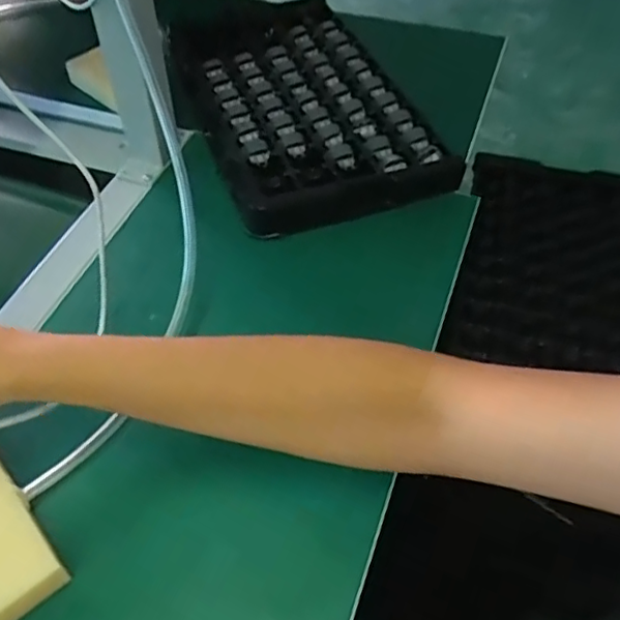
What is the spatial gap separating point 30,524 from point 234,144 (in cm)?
38.3

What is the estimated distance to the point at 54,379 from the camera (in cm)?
35.5

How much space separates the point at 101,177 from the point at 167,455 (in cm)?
36.9

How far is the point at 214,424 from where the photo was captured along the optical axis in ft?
1.237

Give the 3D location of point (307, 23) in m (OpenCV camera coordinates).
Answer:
(-0.003, -0.341, 0.753)

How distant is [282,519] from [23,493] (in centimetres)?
16.5

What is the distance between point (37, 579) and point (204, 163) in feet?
1.303

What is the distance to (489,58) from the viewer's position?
0.761 m

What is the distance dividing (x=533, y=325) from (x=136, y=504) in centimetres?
37.2

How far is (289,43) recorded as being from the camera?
28.37 inches

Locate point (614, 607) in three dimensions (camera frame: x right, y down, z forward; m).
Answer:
(0.404, 0.395, 0.866)

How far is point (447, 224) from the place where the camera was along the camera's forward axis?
0.575 metres

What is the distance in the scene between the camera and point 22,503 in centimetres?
38.3

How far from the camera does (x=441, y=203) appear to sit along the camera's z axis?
0.573 m

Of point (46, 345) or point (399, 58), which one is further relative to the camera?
point (399, 58)

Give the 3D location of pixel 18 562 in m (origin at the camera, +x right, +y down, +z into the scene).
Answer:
(-0.169, 0.147, 0.359)

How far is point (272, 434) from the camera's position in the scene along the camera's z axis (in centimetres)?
37.9

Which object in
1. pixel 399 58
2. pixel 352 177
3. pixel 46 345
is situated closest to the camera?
pixel 46 345

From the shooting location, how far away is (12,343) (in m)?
0.352

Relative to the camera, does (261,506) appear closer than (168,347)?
No

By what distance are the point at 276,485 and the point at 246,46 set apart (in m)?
0.514

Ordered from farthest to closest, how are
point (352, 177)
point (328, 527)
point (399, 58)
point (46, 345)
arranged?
point (399, 58) > point (352, 177) > point (328, 527) > point (46, 345)

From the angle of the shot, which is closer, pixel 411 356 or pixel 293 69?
pixel 411 356
